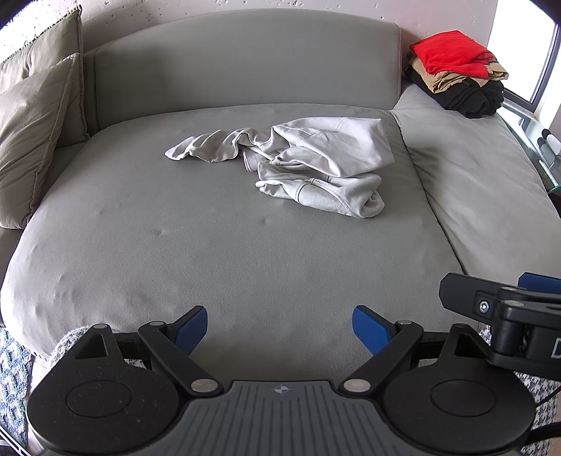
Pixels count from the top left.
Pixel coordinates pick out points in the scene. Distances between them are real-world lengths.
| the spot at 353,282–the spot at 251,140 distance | 26.0 cm |
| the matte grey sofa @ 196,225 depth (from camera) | 30.9 cm |
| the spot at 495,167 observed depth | 31.9 cm |
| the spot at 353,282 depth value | 26.2 cm |
